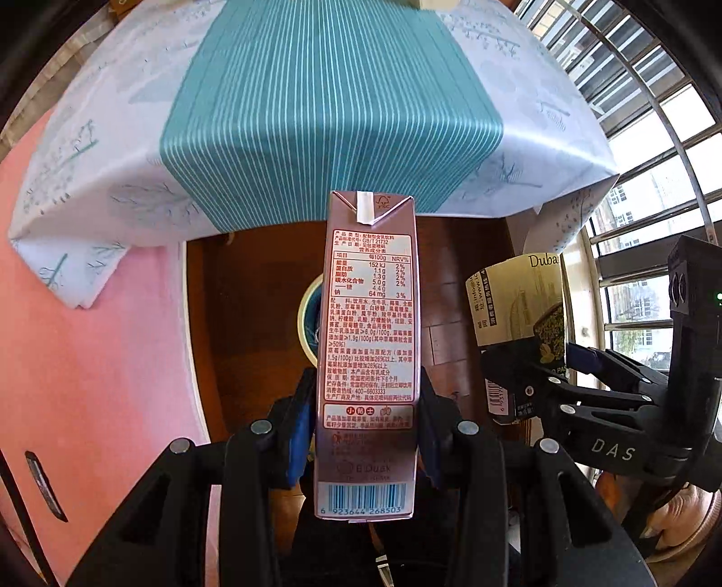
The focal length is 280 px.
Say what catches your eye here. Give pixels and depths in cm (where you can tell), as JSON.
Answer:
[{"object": "round bin", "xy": [309, 316], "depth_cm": 55.4}, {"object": "tall pink milk carton", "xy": [365, 325], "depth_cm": 10.0}, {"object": "window grille", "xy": [654, 135]}]

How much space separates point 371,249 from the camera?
10.8 cm

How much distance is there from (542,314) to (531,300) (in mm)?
11

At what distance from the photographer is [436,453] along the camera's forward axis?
0.233 ft

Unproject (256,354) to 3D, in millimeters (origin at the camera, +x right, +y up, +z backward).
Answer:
(-283, -135, -721)

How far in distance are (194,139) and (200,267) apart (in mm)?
510

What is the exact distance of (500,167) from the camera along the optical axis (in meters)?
0.187

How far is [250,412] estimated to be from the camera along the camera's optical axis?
27.76 inches

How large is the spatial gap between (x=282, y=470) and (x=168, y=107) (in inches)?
8.50

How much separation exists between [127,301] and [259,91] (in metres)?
0.306

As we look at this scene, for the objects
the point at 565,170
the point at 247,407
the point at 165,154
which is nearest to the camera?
the point at 165,154

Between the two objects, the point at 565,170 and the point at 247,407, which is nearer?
the point at 565,170

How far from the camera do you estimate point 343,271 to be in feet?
0.343

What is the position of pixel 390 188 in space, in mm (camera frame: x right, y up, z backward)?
(25, 98, -218)

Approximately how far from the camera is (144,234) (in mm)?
199

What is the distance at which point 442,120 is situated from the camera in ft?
0.462

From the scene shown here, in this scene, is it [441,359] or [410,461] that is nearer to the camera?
[410,461]

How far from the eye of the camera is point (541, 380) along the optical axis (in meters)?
0.117
